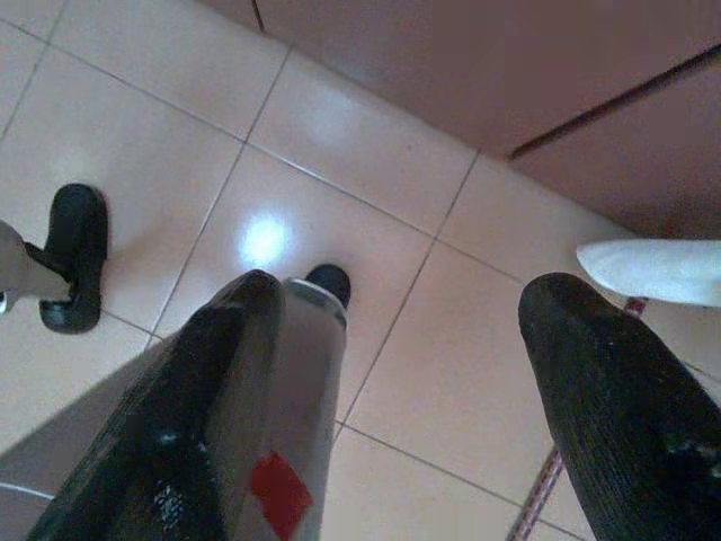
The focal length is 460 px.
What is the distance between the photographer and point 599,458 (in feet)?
0.223

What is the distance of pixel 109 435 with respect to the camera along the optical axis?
0.062 meters

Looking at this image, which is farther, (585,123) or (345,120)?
(345,120)

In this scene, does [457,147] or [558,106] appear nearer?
[558,106]

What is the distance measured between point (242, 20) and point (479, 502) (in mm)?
758

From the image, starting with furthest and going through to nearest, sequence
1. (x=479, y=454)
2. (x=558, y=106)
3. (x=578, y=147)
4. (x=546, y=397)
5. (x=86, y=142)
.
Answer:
1. (x=479, y=454)
2. (x=86, y=142)
3. (x=578, y=147)
4. (x=558, y=106)
5. (x=546, y=397)

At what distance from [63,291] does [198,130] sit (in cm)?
28.1

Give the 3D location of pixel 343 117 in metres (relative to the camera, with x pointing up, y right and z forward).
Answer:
(0.204, -0.024, 0.629)

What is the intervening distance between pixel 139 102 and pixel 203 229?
0.189 m

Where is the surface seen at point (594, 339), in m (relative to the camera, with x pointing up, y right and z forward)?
(-0.012, 0.037, 0.070)

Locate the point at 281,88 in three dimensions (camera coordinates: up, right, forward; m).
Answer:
(0.243, -0.110, 0.623)

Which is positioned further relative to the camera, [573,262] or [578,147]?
[573,262]

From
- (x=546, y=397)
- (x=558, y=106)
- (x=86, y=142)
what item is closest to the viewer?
(x=546, y=397)

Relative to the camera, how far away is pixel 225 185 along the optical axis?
0.632 meters

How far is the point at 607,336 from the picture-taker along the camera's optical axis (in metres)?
0.070

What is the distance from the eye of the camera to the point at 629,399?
0.062m

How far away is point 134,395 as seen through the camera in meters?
0.066

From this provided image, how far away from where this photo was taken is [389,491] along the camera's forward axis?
676 millimetres

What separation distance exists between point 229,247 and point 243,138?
0.153 meters

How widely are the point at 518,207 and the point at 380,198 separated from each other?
0.657 feet

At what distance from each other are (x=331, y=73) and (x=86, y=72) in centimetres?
32.8

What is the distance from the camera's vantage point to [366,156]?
24.81 inches

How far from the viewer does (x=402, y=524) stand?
680mm
